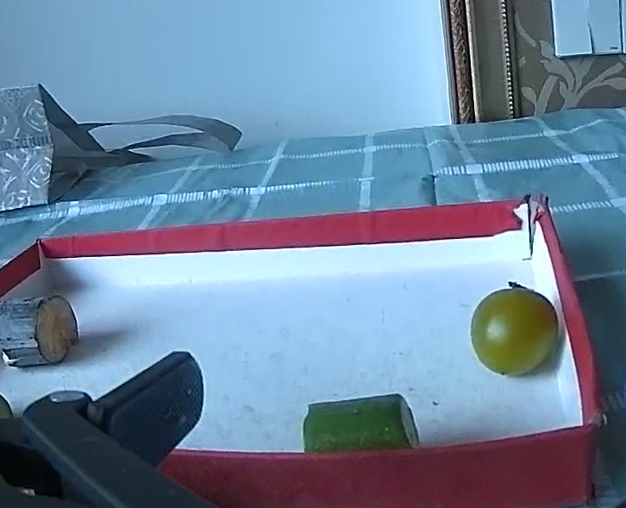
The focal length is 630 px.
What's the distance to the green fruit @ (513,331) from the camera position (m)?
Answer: The camera is 0.239 m from the green fruit @ (513,331).
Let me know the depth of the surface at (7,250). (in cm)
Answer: Looks like 50.3 cm.
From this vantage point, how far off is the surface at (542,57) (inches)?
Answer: Maybe 27.7 in.
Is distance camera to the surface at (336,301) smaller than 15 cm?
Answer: nope
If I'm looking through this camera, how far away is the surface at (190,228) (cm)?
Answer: Around 38.3 cm.
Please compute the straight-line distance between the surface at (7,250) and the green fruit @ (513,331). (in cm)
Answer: Roughly 42.9 cm.
